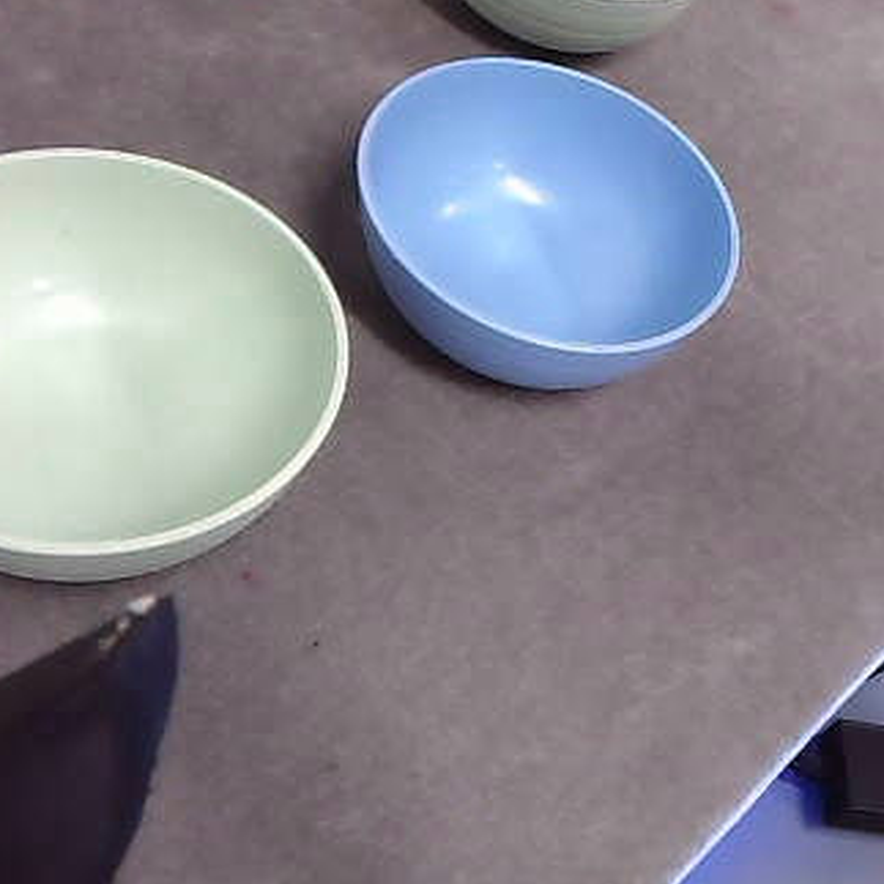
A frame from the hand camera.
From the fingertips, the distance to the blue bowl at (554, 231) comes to 363 mm.
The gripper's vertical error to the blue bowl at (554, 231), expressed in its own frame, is 41 mm down.
